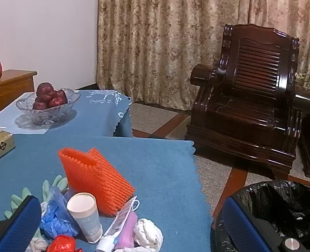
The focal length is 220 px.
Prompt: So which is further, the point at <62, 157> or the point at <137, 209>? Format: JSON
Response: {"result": "point at <137, 209>"}

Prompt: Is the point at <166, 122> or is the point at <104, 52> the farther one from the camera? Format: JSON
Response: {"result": "point at <104, 52>"}

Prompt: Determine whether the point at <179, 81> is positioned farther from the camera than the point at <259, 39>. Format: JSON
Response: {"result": true}

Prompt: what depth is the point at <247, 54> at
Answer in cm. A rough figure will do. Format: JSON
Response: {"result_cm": 176}

